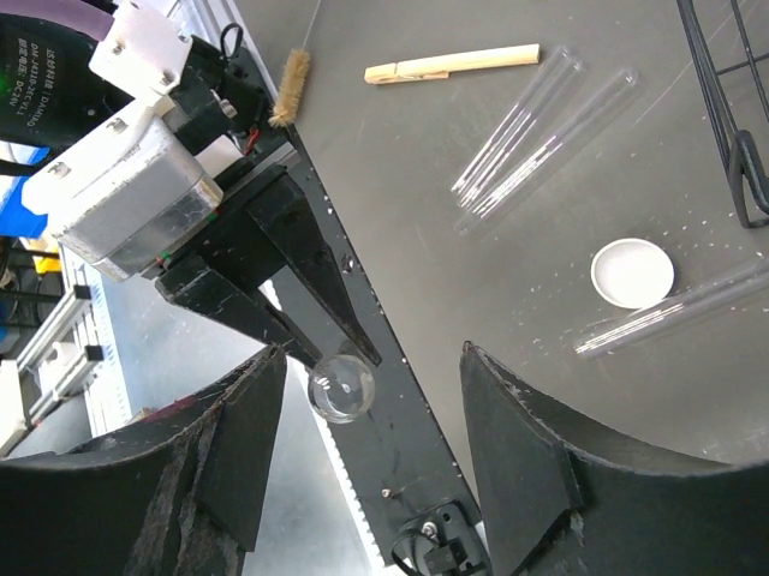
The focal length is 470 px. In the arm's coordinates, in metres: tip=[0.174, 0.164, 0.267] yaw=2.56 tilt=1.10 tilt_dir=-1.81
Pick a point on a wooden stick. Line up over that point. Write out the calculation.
Wooden stick: pixel (425, 69)
Going straight down, the gripper lands at: (561, 354)
Gap right in the picture ~ -0.109 m
Gap up in the picture ~ 0.268 m
Picture right, in the arm's axes = (cos(yaw), sin(yaw)) = (cos(2.56), sin(2.56)) = (-0.836, 0.549)
Picture up, in the arm's axes = (-sin(yaw), cos(yaw)) = (-0.549, -0.836)
Move = gap right * picture right + gap up * picture up = -0.109 * (-0.836, 0.549) + 0.268 * (-0.549, -0.836) = (-0.056, -0.284) m
Goal = tip + move = (0.174, 0.164) + (-0.056, -0.284) = (0.118, -0.120) m
Distance to move = sqrt((-0.056)**2 + (-0.284)**2) = 0.289 m
Already lined up (within 0.02 m)? 0.289 >= 0.02, so no
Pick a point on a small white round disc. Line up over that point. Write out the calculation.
Small white round disc: pixel (631, 270)
Going straight down, the gripper lands at: (561, 354)
Gap right in the picture ~ 0.055 m
Gap up in the picture ~ 0.059 m
Picture right, in the arm's axes = (cos(yaw), sin(yaw)) = (cos(2.56), sin(2.56)) = (-0.836, 0.549)
Picture up, in the arm's axes = (-sin(yaw), cos(yaw)) = (-0.549, -0.836)
Move = gap right * picture right + gap up * picture up = 0.055 * (-0.836, 0.549) + 0.059 * (-0.549, -0.836) = (-0.078, -0.019) m
Goal = tip + move = (0.174, 0.164) + (-0.078, -0.019) = (0.096, 0.145) m
Distance to move = sqrt((-0.078)**2 + (-0.019)**2) = 0.080 m
Already lined up (within 0.02 m)? 0.080 >= 0.02, so no
